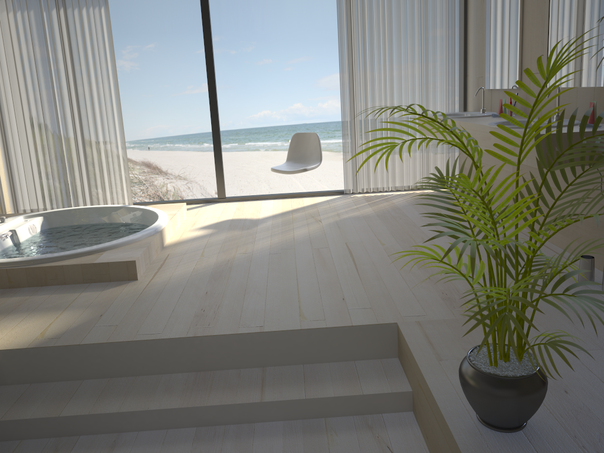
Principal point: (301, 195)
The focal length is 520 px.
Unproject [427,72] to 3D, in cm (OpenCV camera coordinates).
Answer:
(120, -117, 498)

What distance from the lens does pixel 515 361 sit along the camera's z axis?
1.59 meters

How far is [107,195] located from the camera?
5.09m

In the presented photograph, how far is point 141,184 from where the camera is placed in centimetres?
1477

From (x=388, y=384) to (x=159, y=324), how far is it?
3.61ft

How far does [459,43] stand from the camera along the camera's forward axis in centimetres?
495

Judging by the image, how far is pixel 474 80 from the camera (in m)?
4.91

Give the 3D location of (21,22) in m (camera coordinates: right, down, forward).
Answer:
(-2.58, -1.58, 4.80)

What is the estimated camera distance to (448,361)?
79.2 inches

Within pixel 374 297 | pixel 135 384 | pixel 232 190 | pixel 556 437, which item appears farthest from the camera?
pixel 232 190

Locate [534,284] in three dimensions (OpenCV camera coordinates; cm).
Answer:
(60, 23, 135)

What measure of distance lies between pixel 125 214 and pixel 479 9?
143 inches

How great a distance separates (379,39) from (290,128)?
10548 mm

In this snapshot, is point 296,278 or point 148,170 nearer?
point 296,278

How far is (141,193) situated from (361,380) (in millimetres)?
13483

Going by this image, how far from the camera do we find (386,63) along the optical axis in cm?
493

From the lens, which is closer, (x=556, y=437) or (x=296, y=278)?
(x=556, y=437)

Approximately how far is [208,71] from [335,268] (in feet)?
8.95

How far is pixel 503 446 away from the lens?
60.2 inches

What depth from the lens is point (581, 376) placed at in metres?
1.86

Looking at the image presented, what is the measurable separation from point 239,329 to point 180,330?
277 millimetres

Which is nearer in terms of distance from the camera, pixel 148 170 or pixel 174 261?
pixel 174 261

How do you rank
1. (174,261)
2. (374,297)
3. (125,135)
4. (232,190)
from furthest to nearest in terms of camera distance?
1. (232,190)
2. (125,135)
3. (174,261)
4. (374,297)
